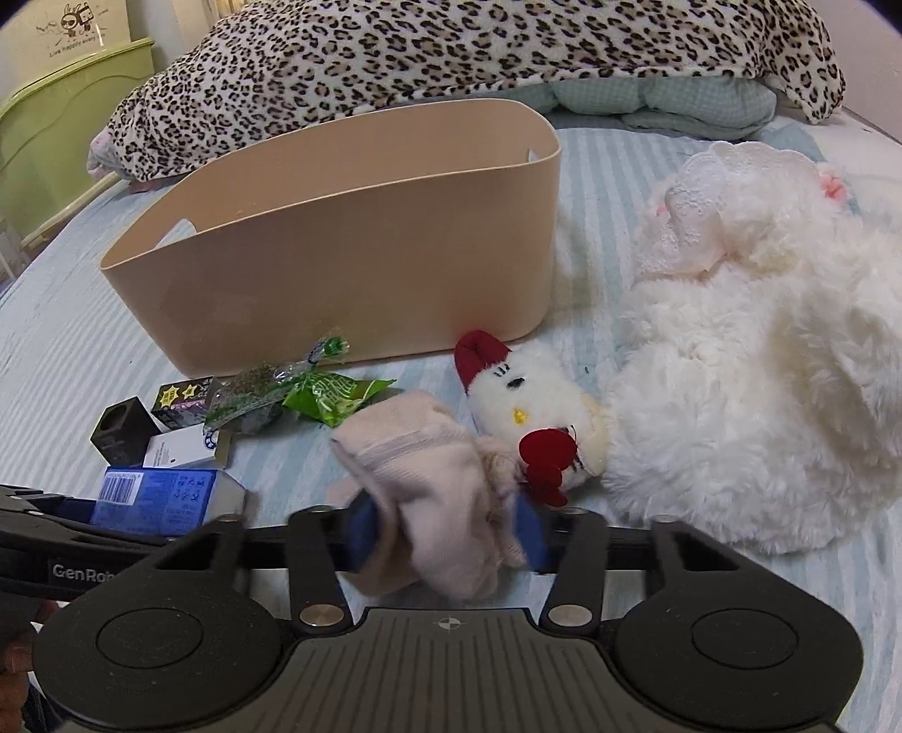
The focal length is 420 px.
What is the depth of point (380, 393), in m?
0.23
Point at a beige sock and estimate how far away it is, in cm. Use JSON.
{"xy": [428, 479], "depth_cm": 11.4}
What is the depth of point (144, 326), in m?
0.22
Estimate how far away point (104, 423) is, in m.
0.20
